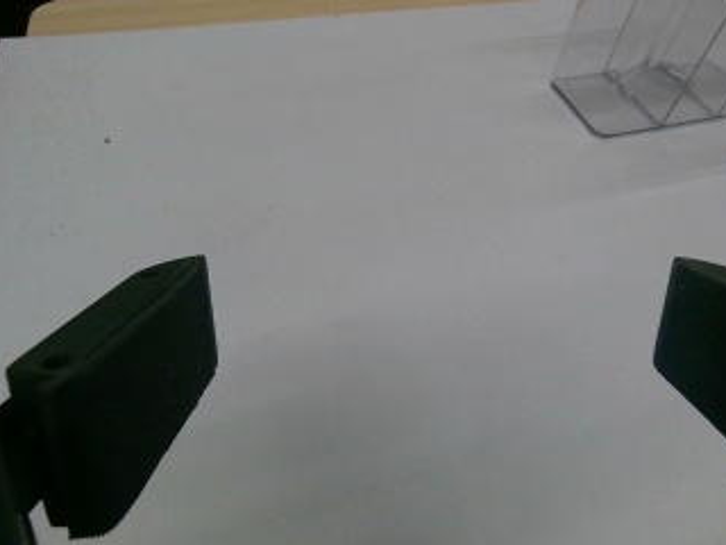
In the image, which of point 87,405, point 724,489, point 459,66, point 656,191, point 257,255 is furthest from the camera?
point 459,66

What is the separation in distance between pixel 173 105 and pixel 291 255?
123 millimetres

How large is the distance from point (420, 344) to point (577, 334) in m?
0.064

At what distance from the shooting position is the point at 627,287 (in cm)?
20.6

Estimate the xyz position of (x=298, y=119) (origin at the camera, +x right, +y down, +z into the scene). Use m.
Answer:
(-0.034, -0.082, 0.267)

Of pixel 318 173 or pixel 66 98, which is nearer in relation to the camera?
pixel 318 173

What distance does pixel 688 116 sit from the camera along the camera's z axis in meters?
0.277

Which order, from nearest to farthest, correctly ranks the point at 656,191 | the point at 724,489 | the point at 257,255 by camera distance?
the point at 724,489 < the point at 257,255 < the point at 656,191

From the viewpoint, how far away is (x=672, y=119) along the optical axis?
276 millimetres

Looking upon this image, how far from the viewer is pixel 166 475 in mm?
162

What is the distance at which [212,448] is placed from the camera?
0.167 m

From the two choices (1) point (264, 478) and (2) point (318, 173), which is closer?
(1) point (264, 478)

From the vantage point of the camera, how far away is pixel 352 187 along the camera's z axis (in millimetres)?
239

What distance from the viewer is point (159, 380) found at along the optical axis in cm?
7.8

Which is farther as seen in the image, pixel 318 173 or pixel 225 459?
pixel 318 173

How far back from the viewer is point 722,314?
7.7 cm

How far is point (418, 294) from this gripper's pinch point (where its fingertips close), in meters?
0.092

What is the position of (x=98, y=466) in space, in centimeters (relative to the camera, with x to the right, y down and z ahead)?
(-3.4, 2.5, 6.5)

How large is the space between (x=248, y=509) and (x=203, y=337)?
0.090 meters

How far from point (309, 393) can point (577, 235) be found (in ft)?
0.467

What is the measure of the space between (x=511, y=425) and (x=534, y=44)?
0.267 m

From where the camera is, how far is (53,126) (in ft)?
0.848

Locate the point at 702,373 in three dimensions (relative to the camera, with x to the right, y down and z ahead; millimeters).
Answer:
(61, 18, 83)

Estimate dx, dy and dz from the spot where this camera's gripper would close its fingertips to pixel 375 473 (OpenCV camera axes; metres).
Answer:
(-0.015, 0.060, 0.051)

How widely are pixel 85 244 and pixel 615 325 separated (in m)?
0.224

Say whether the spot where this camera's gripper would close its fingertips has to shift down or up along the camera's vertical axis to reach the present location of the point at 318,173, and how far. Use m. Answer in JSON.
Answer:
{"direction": "up", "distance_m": 0.055}

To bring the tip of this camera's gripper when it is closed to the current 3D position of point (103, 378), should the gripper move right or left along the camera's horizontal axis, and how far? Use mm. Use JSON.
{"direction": "left", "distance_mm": 53}
